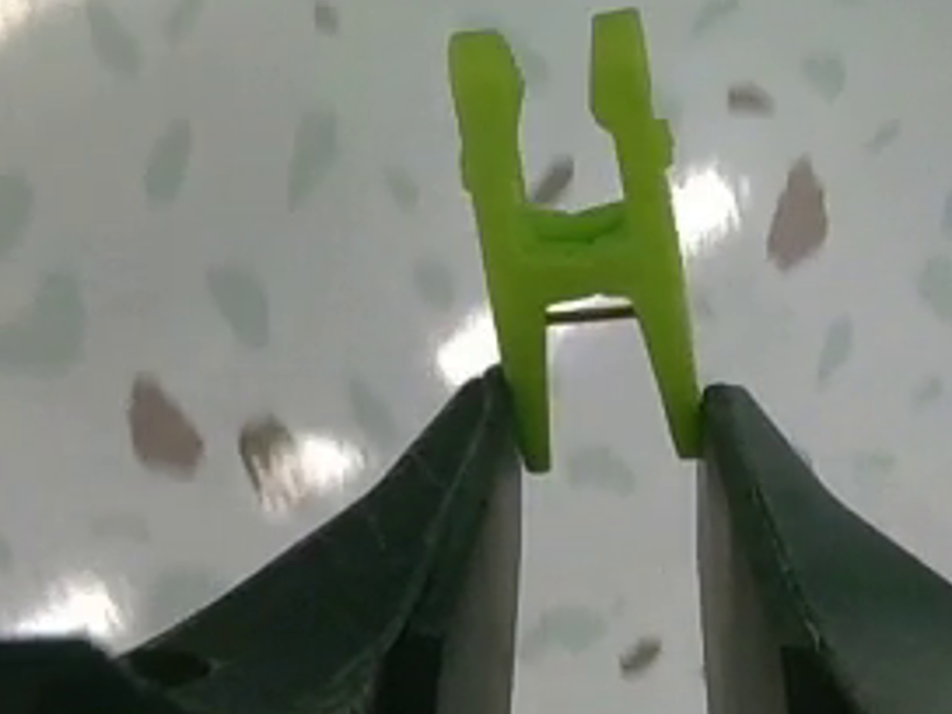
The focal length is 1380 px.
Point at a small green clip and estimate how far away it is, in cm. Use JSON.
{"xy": [614, 250], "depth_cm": 13.6}
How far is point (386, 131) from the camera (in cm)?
26.4
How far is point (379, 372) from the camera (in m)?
0.272
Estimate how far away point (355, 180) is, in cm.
26.4
